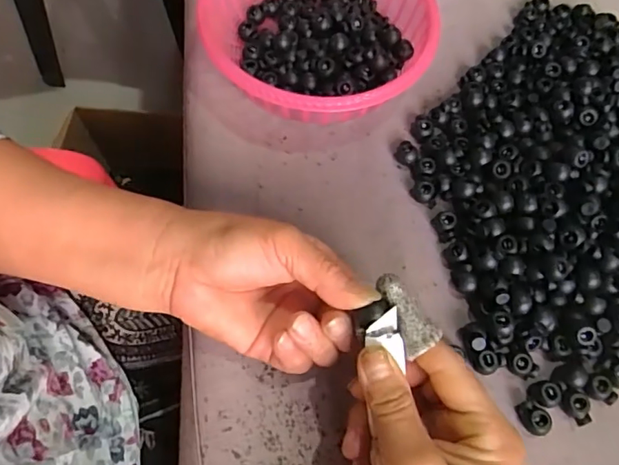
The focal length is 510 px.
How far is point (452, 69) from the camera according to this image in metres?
0.415

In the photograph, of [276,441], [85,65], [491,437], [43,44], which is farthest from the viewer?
[85,65]

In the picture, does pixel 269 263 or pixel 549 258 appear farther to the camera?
pixel 549 258

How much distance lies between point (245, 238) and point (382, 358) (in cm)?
9.0

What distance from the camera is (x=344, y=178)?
369 mm

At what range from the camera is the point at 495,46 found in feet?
1.405

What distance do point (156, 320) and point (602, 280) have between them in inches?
12.81

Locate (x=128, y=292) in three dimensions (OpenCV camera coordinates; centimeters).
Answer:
(-10.0, 3.3, 28.1)

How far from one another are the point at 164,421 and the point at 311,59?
300 millimetres

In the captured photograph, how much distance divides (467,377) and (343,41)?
0.259m

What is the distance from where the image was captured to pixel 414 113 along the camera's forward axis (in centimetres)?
39.1

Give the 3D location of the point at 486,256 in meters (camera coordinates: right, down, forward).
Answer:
(0.113, 0.016, 0.322)

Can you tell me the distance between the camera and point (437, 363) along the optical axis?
24.4cm

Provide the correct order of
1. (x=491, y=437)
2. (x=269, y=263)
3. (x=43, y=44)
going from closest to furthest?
(x=491, y=437) < (x=269, y=263) < (x=43, y=44)

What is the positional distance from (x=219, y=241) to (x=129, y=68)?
118.5 cm

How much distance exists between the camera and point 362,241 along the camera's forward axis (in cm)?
34.8

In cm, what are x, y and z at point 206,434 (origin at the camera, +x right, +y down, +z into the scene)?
(-5.9, 11.6, 29.0)

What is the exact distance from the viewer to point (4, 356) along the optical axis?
263 millimetres

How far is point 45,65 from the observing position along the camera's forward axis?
40.95 inches

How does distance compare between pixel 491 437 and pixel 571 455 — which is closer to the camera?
pixel 491 437

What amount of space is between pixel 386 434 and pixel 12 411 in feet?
0.598

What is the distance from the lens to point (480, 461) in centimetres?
22.4
